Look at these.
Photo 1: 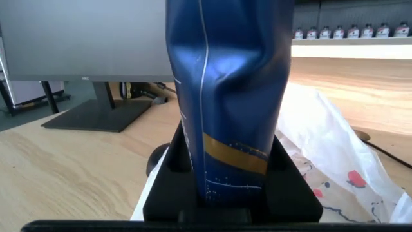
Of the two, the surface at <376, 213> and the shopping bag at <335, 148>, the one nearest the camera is the surface at <376, 213>.
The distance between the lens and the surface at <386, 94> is 389 millimetres.
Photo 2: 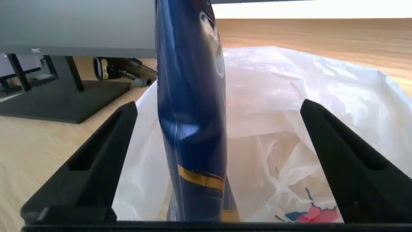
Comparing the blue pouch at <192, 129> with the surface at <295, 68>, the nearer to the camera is the blue pouch at <192, 129>.
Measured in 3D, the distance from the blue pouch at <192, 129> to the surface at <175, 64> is 24 millimetres.
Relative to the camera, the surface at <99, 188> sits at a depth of 75 millimetres.
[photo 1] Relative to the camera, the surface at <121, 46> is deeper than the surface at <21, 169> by 105 millimetres.
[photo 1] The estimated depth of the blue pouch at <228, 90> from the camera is 50 millimetres.
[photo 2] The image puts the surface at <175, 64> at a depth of 68 millimetres.
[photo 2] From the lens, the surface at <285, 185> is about 220 millimetres away.
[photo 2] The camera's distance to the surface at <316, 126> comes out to 104 millimetres.
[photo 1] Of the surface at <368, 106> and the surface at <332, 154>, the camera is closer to the surface at <332, 154>.
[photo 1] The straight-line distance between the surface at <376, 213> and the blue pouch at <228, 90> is 270 millimetres.
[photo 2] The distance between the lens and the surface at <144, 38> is 338 millimetres.
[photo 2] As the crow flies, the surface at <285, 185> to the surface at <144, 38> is 292 millimetres.
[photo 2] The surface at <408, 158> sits 156 millimetres from the camera.
